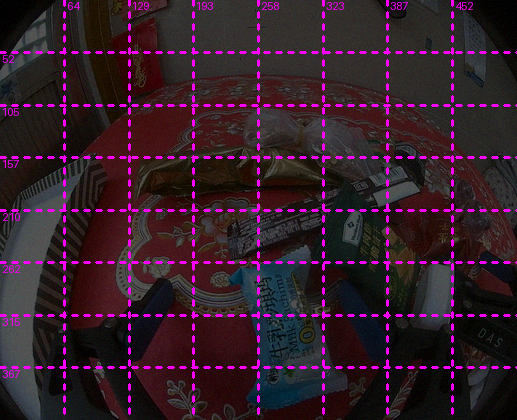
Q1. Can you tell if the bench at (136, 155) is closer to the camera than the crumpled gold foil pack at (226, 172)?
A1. no

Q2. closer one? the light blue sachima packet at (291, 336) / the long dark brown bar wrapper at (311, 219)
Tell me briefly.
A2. That would be the light blue sachima packet.

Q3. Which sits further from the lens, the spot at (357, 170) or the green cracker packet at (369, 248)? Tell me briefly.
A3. The spot at (357, 170) is the farther one.

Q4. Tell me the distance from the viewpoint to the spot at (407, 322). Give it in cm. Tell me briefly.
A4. Depth: 5.8 centimeters.

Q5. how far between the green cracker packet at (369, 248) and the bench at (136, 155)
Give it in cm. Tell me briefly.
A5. approx 25.9 centimeters

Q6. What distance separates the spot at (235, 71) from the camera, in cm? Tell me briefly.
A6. It's roughly 44.9 centimeters from the lens.

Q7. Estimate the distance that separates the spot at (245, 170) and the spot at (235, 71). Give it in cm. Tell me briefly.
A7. Approximately 50.3 centimeters.

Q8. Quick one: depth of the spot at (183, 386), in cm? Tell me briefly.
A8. Roughly 7.6 centimeters from the viewpoint.

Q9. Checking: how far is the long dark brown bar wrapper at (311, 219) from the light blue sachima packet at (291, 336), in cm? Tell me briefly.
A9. 6.7 centimeters

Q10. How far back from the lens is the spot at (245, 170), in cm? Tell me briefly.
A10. Somewhere near 14.4 centimeters.

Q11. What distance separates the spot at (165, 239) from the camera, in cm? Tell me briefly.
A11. 13.4 centimeters.

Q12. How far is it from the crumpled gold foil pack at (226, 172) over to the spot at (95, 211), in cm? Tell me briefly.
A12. They're about 14.6 centimeters apart.

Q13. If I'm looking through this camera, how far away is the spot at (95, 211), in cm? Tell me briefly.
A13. 15.4 centimeters or so.

